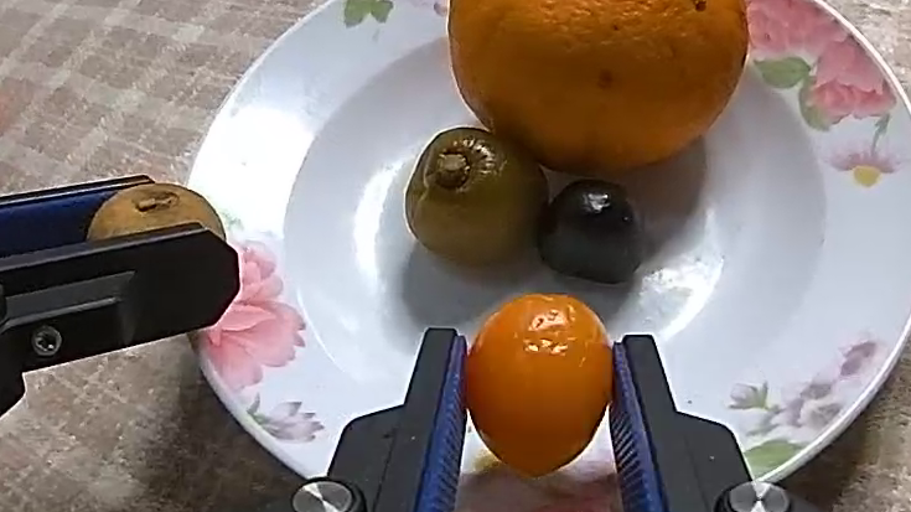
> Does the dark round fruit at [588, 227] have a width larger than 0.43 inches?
Yes.
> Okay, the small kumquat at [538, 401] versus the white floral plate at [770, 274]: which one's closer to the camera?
The small kumquat.
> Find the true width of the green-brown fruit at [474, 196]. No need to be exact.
~3 centimetres.
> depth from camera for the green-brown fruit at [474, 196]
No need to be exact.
~17 centimetres.
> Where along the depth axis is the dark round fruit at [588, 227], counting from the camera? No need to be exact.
~17 centimetres.
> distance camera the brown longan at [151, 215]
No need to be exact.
~13 centimetres.
